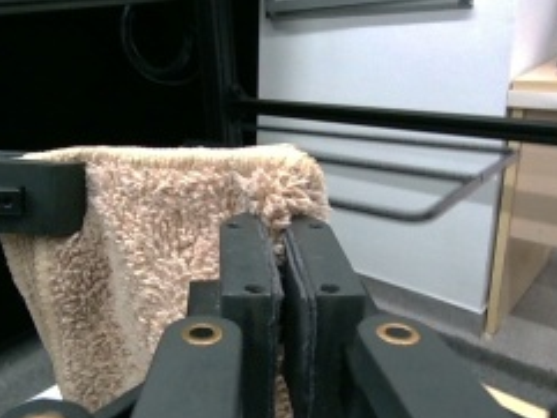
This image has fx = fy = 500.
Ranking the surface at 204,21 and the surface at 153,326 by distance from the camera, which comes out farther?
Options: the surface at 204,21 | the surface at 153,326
the surface at 204,21
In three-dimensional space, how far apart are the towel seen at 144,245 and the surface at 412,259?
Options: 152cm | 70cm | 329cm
152cm
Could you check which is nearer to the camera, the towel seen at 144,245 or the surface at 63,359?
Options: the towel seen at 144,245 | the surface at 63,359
the towel seen at 144,245
